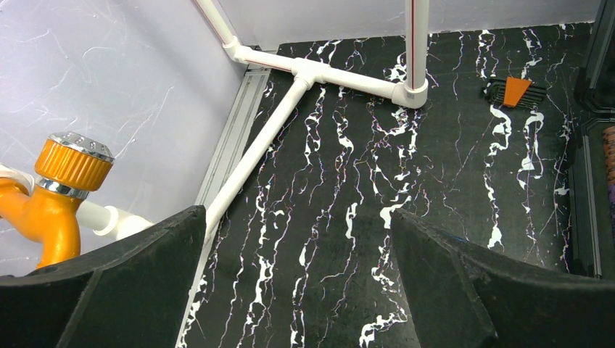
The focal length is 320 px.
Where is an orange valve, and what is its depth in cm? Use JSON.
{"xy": [73, 164], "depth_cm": 18.5}
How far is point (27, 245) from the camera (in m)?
0.335
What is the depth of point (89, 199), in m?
0.402
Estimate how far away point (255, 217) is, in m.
0.482
